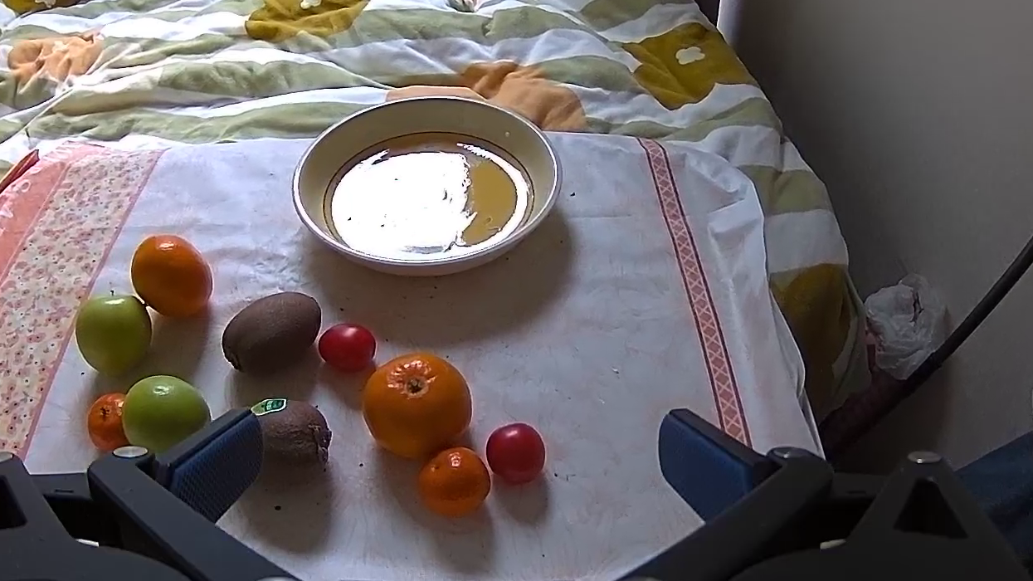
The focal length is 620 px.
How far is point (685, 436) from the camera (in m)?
0.12
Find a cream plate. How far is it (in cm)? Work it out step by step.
Pixel: (416, 186)
Edges: (293, 185), (559, 185)
Size in pixels = 559 − 293 = 266 px
Actual size ≈ 19.9 cm
Depth = focal length × actual size / size in pixels = 620 × 19.9 / 266 = 46.4 cm
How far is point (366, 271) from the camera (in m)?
0.44
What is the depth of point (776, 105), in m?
1.18
